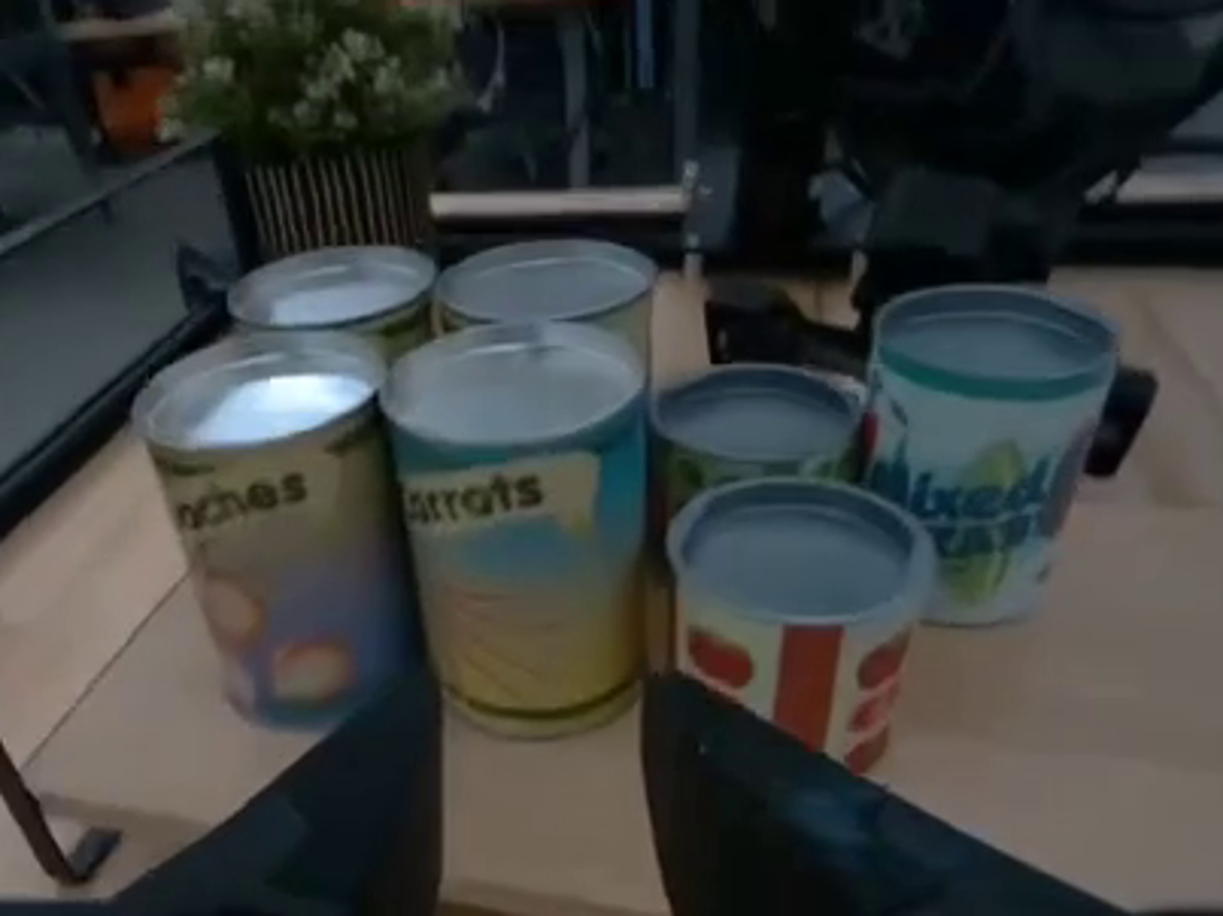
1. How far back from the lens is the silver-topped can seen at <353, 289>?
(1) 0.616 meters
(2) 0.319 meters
2
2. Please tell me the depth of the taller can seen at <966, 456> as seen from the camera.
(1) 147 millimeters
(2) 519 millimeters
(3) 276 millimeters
3
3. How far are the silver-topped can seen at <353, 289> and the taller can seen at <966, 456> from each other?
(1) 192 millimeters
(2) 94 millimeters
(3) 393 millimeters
1
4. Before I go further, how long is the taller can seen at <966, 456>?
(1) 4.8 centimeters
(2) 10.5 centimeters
2
